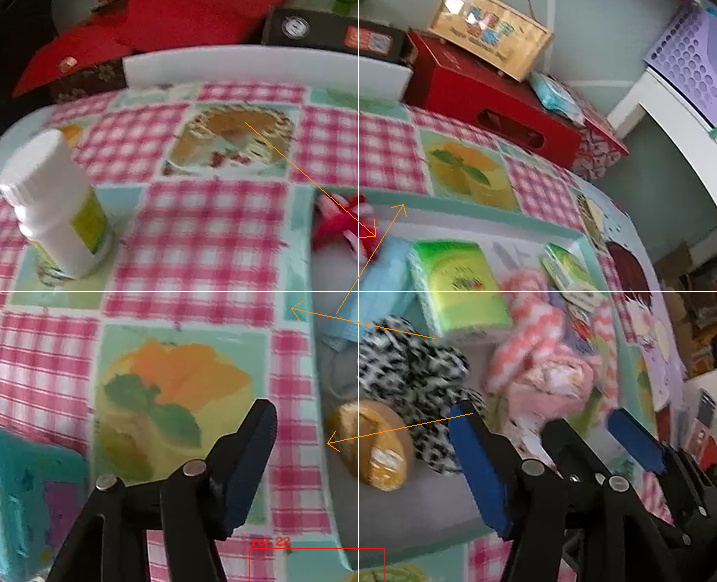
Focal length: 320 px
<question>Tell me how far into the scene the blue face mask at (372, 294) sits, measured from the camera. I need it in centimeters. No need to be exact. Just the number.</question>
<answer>19</answer>
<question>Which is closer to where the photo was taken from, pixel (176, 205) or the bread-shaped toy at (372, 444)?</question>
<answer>bread-shaped toy at (372, 444)</answer>
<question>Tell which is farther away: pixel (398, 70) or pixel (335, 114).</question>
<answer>pixel (398, 70)</answer>
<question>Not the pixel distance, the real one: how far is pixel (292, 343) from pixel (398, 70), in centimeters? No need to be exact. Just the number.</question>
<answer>37</answer>
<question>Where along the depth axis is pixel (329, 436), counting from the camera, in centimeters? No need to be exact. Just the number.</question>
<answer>16</answer>
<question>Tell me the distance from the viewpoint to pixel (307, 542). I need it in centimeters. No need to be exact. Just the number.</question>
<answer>13</answer>
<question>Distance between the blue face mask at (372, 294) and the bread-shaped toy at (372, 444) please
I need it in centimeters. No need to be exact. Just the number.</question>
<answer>9</answer>
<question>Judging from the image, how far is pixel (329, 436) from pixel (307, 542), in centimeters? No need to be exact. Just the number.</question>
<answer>7</answer>
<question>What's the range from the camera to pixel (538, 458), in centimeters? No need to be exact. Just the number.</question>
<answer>15</answer>
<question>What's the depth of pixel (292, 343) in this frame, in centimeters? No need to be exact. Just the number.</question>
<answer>18</answer>
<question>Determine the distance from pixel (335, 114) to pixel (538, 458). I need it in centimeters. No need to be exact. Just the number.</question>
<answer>35</answer>
